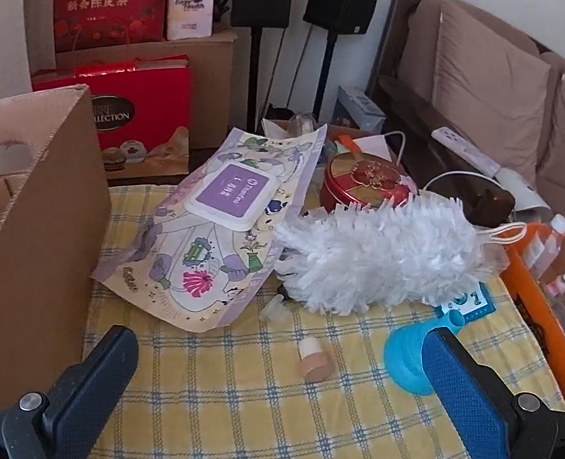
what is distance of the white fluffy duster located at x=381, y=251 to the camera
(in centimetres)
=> Roughly 26.7 centimetres from the viewpoint.
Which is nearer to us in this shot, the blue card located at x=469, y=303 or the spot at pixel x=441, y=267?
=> That's the spot at pixel x=441, y=267.
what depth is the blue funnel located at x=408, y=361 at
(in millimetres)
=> Close to 246 millimetres.
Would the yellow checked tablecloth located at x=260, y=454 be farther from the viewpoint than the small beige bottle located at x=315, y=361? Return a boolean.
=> False
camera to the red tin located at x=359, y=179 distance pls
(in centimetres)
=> That's 36.6 centimetres.
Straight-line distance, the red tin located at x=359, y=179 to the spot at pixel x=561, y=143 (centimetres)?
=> Looks like 129.2 centimetres.
